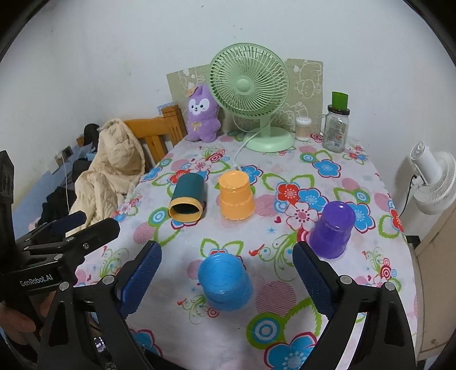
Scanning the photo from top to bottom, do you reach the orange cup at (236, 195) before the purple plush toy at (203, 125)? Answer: no
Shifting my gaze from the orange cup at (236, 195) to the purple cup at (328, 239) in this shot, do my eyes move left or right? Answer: right
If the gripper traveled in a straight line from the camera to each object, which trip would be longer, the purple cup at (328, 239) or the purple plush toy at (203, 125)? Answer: the purple plush toy
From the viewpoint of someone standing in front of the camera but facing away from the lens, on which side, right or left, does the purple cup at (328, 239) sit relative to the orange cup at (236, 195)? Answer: right
